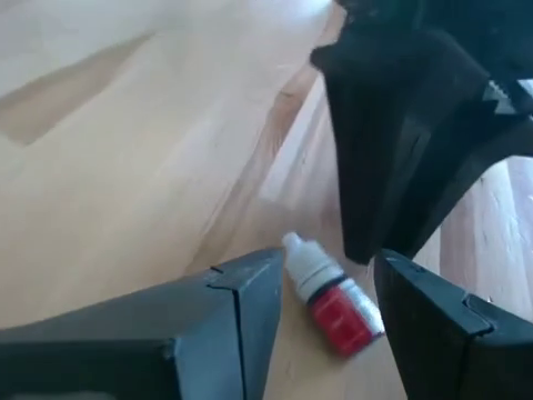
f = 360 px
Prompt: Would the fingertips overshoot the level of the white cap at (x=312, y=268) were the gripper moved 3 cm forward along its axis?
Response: Yes

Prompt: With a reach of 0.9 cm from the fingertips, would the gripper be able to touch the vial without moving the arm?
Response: No

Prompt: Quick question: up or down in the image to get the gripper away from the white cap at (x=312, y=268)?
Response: Up

